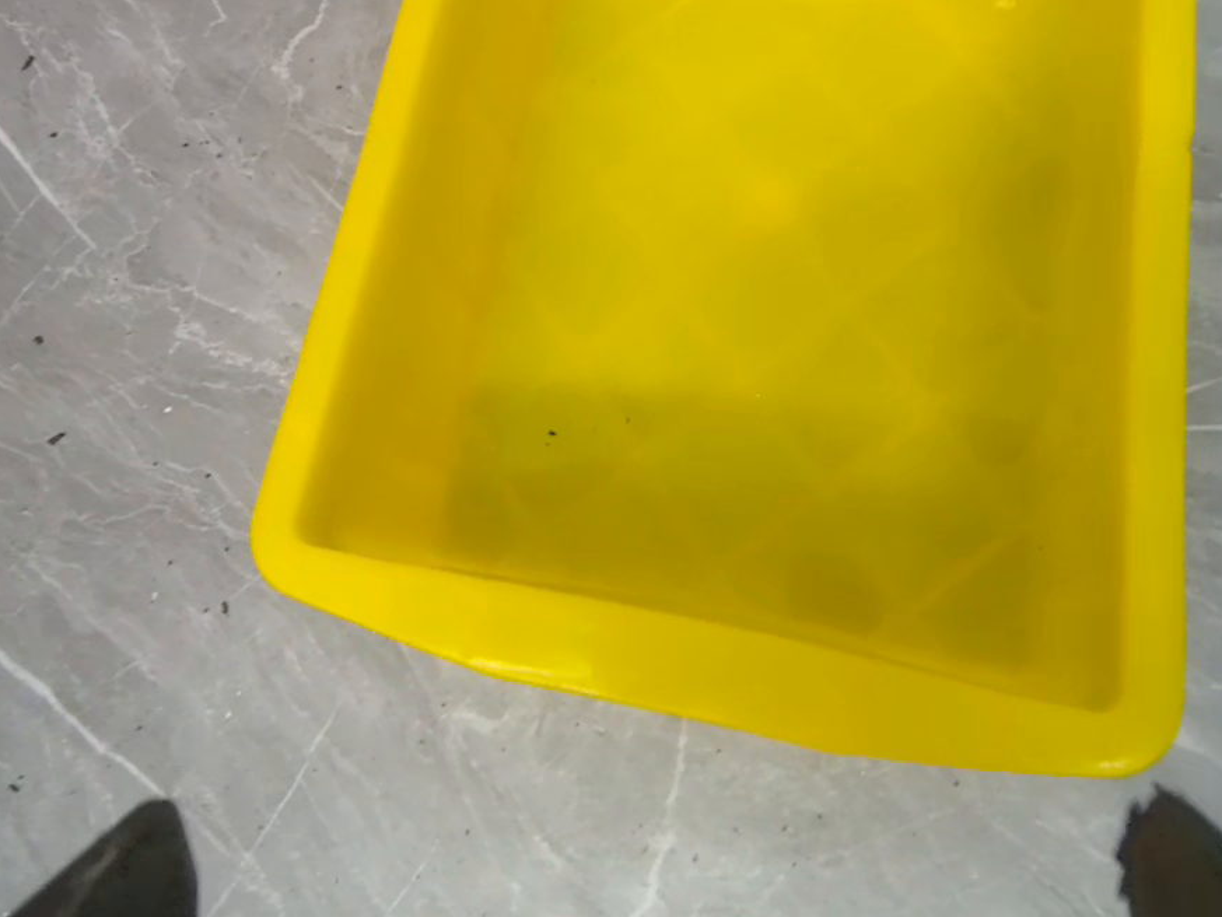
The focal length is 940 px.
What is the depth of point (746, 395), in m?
0.257
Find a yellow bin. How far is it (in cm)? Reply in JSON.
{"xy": [731, 436], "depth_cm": 25.5}
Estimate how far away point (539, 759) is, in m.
0.244
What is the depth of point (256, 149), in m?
0.316
